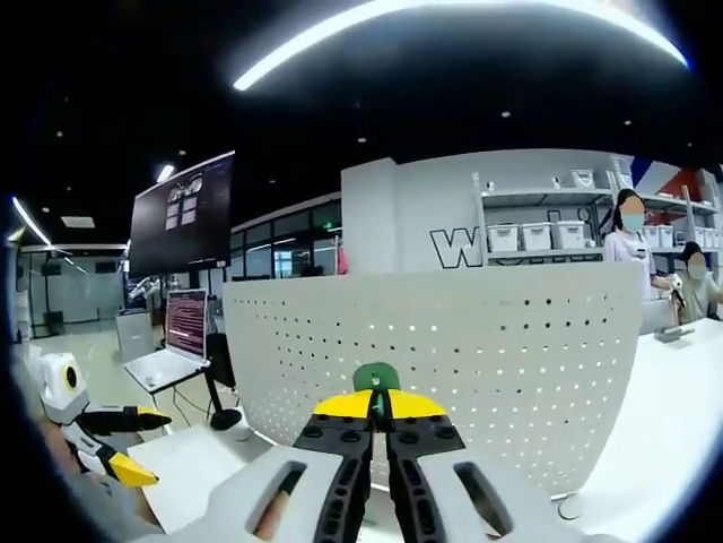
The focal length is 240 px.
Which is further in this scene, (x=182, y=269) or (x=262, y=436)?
(x=182, y=269)

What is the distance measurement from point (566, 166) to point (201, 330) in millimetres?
3538

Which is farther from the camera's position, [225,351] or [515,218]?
[515,218]

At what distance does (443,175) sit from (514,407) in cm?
291.2

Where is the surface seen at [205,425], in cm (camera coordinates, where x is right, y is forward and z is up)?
(-45.2, 42.2, -39.1)

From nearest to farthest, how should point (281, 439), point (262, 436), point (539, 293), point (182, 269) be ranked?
point (539, 293), point (281, 439), point (262, 436), point (182, 269)

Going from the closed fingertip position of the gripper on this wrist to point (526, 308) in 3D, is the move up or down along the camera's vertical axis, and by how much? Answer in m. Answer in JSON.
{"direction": "up", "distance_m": 0.024}

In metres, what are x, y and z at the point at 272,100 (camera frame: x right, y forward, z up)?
(-0.949, 1.605, 1.652)

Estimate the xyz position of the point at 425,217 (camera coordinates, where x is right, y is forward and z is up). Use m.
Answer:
(0.602, 2.779, 0.732)

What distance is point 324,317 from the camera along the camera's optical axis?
1.057 ft

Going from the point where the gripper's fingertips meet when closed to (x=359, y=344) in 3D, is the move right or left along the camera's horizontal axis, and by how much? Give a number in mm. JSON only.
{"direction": "left", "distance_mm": 31}

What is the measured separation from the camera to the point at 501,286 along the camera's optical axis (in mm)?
226

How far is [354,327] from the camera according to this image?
11.92 inches

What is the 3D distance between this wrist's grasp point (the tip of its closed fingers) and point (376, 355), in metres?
0.17

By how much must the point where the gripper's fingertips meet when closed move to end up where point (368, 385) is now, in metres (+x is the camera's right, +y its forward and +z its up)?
(-0.015, -0.009, -0.001)

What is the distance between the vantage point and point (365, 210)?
2855mm

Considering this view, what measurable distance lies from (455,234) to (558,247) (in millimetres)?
1200

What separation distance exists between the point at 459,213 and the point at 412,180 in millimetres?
735

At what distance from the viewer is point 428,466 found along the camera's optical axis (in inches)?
1.95

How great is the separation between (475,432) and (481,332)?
13.7cm

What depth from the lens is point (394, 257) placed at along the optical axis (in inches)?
106.91

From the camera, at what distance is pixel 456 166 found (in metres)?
2.60

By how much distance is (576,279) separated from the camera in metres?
0.19

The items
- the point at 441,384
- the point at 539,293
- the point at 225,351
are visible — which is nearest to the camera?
the point at 539,293

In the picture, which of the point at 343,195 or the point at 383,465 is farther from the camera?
the point at 343,195

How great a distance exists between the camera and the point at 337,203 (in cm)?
379.6

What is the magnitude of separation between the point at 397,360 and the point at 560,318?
0.20 m
